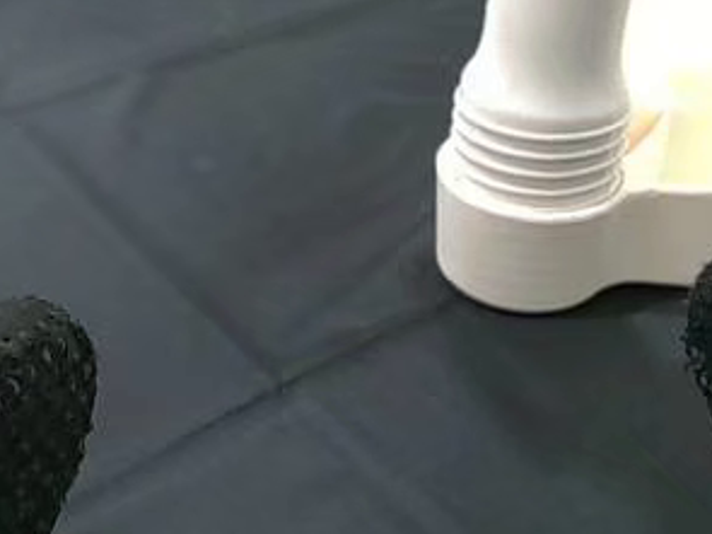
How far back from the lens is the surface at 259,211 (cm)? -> 31
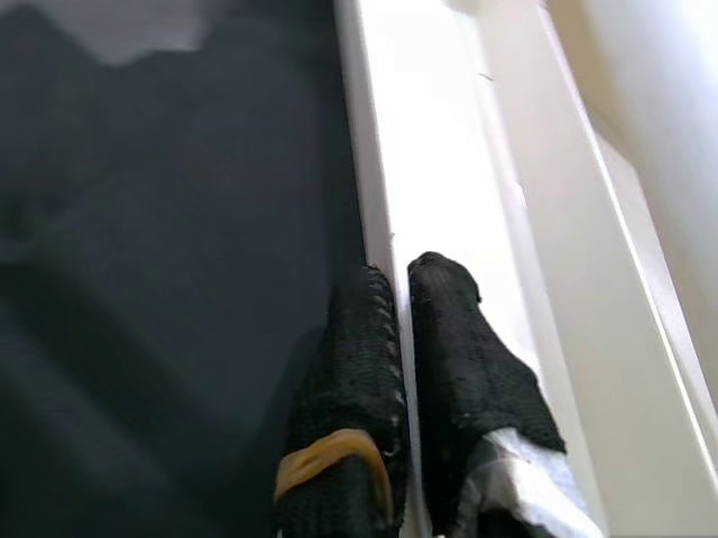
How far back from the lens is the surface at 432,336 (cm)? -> 7
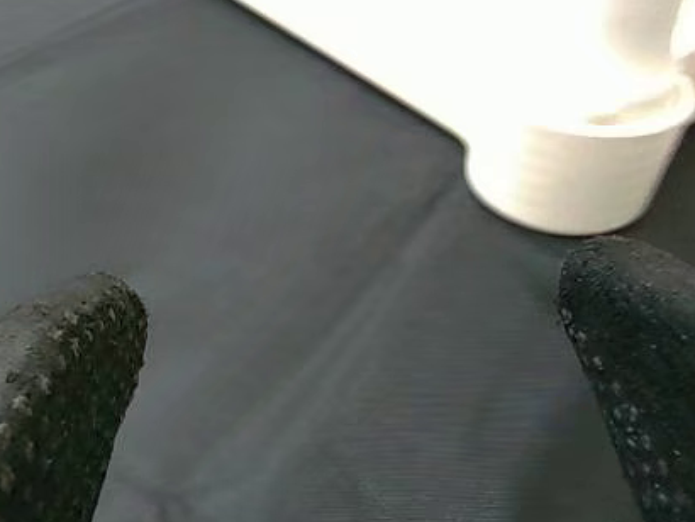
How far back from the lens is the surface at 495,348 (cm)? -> 19
